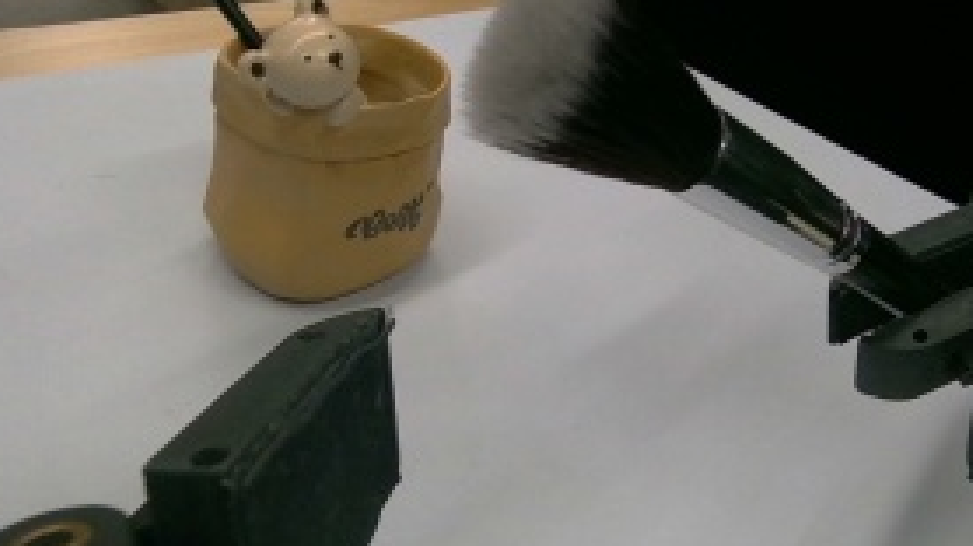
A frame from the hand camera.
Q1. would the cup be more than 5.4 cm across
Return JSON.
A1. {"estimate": true}

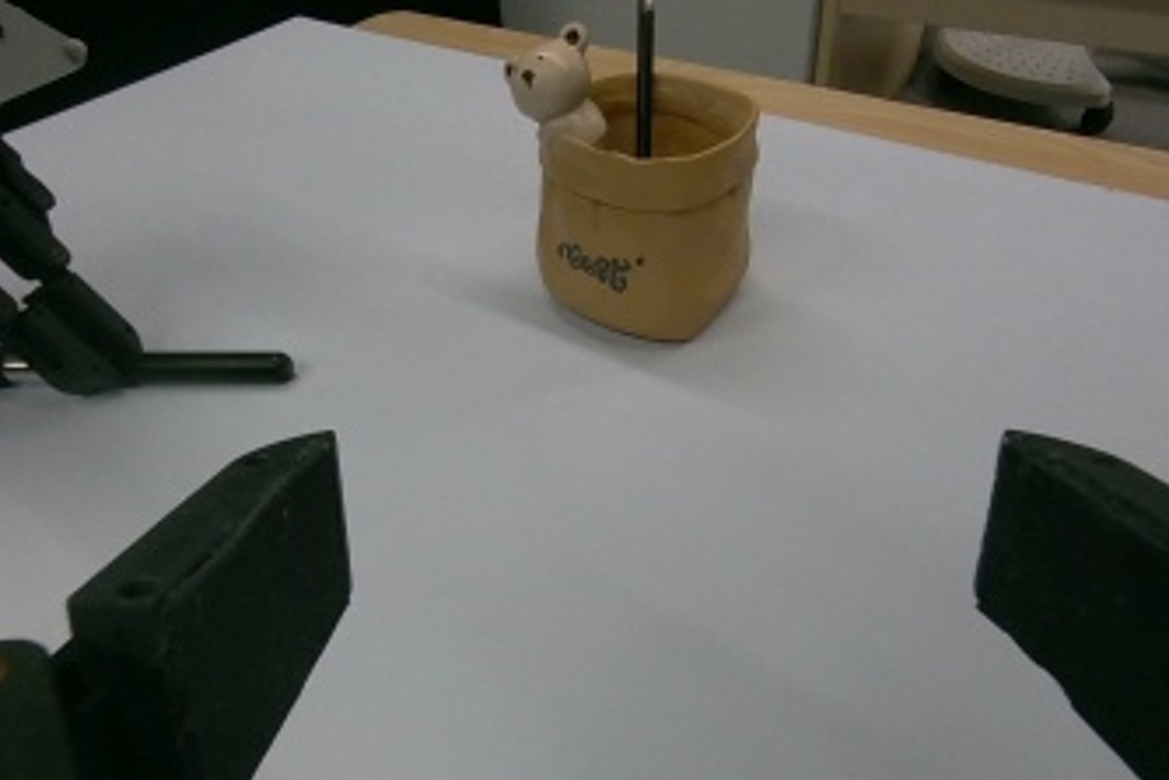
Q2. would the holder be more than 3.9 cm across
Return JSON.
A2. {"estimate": true}

